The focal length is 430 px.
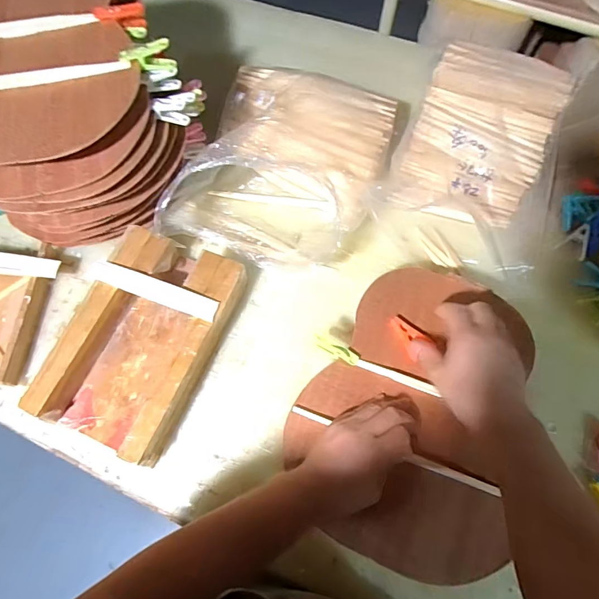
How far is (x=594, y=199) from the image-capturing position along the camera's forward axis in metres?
0.65

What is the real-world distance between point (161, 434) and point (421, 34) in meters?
0.96

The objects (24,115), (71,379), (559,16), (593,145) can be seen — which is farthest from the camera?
(559,16)

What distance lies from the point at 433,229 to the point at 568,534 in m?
0.42

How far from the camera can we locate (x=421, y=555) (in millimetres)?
430

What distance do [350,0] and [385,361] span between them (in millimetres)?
1582

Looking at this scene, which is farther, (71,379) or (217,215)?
(217,215)

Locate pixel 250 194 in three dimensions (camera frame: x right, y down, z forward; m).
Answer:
(-0.076, -0.159, 0.644)

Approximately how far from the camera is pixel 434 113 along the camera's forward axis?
0.63 metres

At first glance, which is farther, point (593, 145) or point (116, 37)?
point (593, 145)

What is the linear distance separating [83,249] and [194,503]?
39.4cm

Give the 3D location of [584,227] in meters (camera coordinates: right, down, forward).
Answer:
(0.397, -0.101, 0.638)

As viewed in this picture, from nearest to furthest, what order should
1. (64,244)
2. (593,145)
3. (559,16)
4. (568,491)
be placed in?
(568,491) < (64,244) < (593,145) < (559,16)

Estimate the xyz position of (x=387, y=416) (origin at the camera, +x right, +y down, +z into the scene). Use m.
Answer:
(0.086, 0.117, 0.437)

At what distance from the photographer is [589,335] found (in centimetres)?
56.9

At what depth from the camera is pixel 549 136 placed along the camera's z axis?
0.60 m

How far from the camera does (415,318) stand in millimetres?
525

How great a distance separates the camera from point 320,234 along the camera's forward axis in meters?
0.63

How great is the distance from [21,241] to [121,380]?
29.2cm

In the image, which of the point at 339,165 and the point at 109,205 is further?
the point at 339,165

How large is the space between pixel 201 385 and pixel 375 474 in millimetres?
247

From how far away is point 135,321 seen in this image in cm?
56.5

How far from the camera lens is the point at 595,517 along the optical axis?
31.4cm
